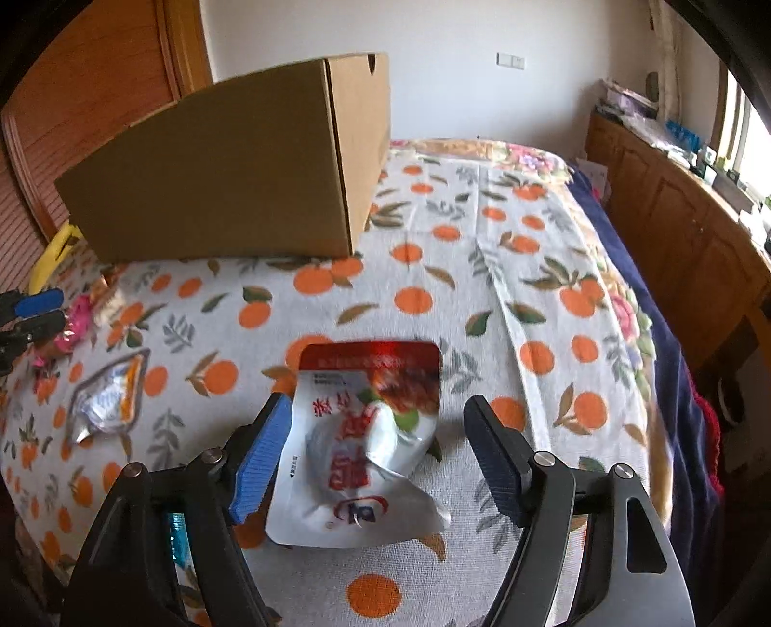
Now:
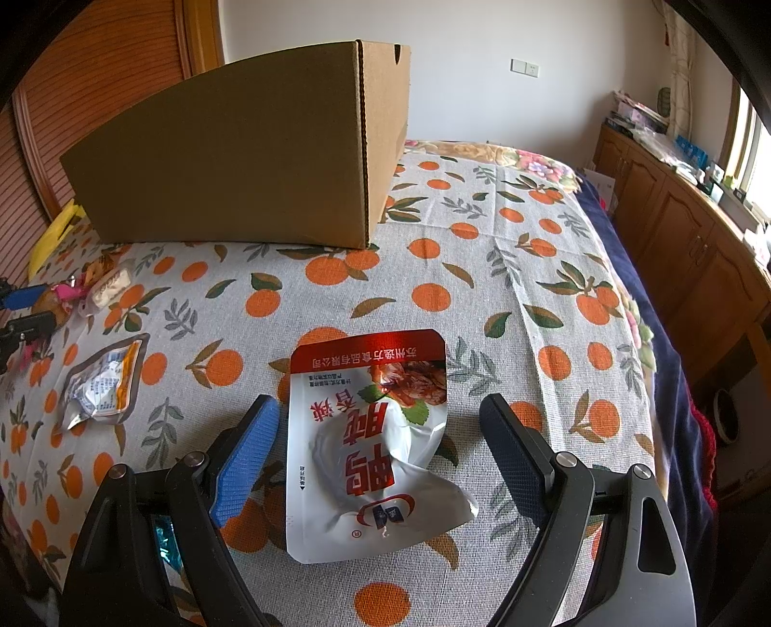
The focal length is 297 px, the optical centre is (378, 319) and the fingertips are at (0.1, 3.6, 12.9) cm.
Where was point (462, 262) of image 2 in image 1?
[444, 264]
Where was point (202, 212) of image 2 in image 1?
[194, 231]
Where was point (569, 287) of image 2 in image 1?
[552, 282]
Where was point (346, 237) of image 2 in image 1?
[330, 247]
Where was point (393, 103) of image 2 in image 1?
[370, 112]
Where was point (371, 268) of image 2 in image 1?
[355, 276]
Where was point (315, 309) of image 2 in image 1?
[303, 318]
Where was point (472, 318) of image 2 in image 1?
[453, 318]
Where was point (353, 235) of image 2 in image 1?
[336, 245]
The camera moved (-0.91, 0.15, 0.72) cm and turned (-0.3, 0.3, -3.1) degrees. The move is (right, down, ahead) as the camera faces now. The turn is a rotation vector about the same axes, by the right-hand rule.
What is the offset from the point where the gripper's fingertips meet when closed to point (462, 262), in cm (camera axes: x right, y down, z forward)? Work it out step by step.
In image 1: (444, 264)
Lens distortion: too large to triangulate
Estimated depth ≈ 17.3 cm
Right of the camera ≈ 5.1 cm
Down from the camera ≈ -3.5 cm
Offset = (right, down, depth) − fingertips = (5.1, -3.5, 17.3) − (0.1, 3.6, 12.9) = (5.0, -7.1, 4.4) cm
Between the fingers? no
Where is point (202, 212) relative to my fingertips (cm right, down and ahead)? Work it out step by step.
In image 1: (194, 231)
Lens distortion: too large to triangulate
Estimated depth ≈ 16.8 cm
Right of the camera ≈ -12.0 cm
Down from the camera ≈ -7.3 cm
Offset = (right, down, depth) − fingertips = (-12.0, -7.3, 16.8) − (0.1, 3.6, 12.9) = (-12.1, -10.9, 3.9) cm
Between the fingers? no
